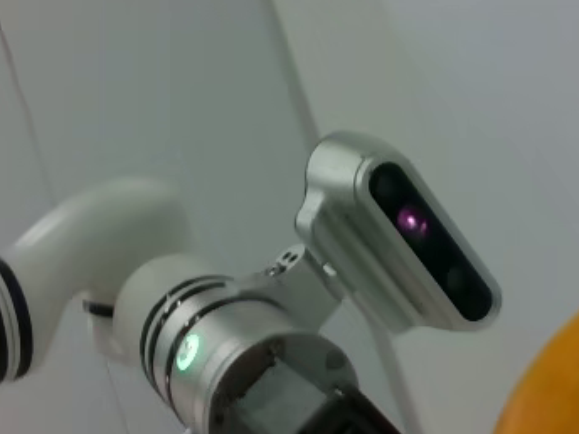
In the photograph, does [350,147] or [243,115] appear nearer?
[350,147]

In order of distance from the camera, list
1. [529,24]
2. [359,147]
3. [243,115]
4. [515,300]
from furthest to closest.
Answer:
1. [243,115]
2. [515,300]
3. [529,24]
4. [359,147]

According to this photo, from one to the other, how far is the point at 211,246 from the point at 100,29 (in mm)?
363

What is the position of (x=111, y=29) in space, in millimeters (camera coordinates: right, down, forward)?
(-263, -278, 1516)

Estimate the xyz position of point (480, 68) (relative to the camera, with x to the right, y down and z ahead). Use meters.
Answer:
(0.167, -0.131, 0.892)

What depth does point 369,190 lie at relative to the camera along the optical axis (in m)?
0.40

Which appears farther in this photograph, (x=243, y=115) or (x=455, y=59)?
(x=243, y=115)

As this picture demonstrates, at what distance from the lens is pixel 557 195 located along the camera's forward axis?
0.84 m

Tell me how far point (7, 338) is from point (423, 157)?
0.67m

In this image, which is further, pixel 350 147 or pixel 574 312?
pixel 574 312

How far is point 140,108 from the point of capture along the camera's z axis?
1.50 metres

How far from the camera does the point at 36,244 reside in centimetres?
47.5

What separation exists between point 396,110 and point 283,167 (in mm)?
409

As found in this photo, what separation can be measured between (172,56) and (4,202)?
1.063ft

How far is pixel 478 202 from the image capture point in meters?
0.97

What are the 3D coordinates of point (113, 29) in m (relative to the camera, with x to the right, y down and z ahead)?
(-0.260, -0.278, 1.516)

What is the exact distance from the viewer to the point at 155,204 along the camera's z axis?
1.614ft

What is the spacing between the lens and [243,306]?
41.4cm

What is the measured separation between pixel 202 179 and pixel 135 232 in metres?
1.01

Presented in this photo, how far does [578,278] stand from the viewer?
846 millimetres

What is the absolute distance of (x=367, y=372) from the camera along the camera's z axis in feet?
4.77

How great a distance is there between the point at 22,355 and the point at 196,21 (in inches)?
43.85

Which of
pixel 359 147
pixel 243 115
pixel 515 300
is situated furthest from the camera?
pixel 243 115
